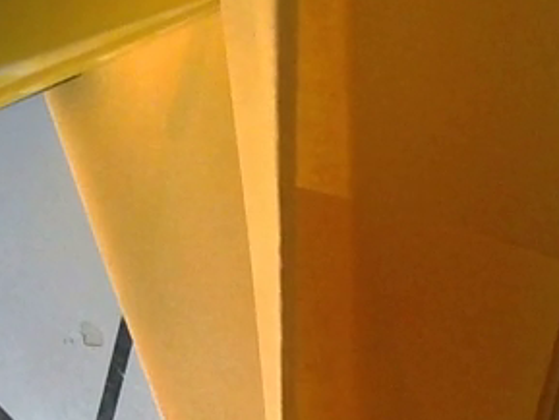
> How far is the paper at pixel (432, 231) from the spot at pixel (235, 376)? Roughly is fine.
4 cm
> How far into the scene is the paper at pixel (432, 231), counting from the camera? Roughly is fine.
9 cm
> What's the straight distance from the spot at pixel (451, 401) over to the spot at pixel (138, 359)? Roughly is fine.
6 cm
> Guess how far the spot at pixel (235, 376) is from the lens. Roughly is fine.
11 cm
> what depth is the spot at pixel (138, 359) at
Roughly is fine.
12 cm
